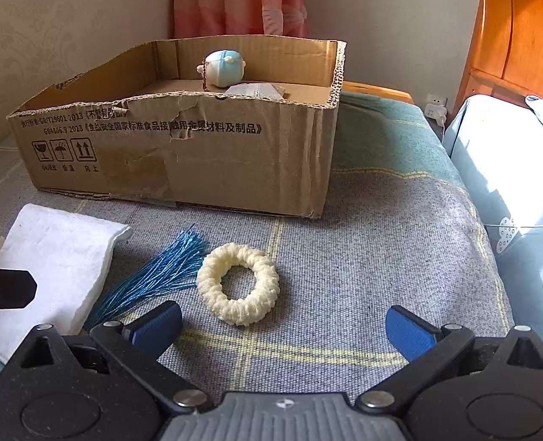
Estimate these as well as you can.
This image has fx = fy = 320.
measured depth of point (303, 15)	837 millimetres
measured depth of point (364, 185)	228 millimetres
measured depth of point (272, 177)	177 millimetres
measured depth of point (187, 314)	152 millimetres
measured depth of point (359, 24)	957 millimetres
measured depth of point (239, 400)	60 millimetres
